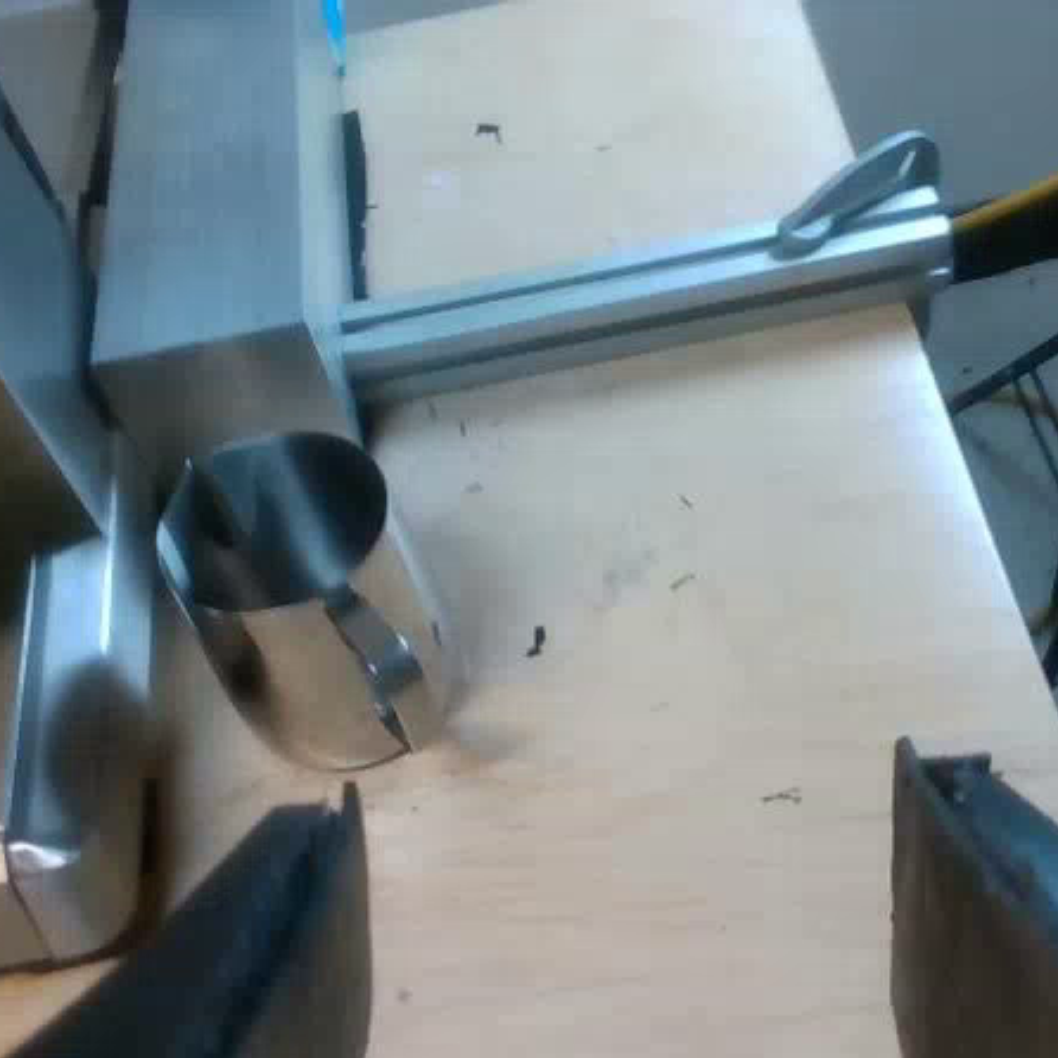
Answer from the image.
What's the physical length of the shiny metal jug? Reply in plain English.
The physical length of the shiny metal jug comes to roughly 112 millimetres.

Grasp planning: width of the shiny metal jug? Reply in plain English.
A grasp on the shiny metal jug requires a jaw opening of about 68 millimetres.

